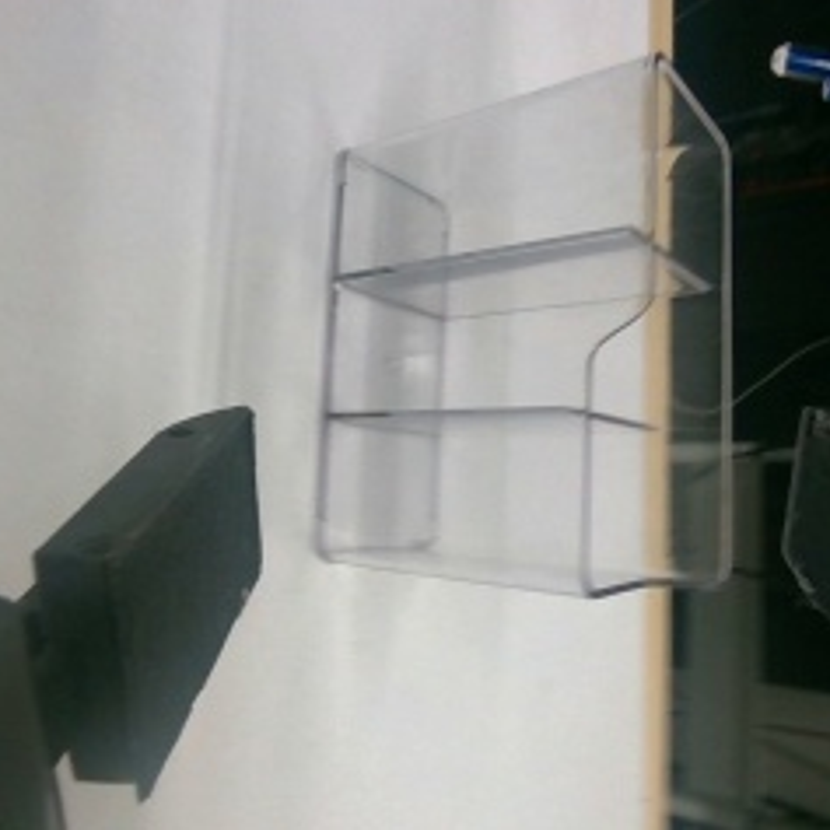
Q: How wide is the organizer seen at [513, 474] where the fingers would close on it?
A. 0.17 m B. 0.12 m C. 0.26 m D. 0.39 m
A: B
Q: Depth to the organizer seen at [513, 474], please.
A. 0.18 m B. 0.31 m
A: A
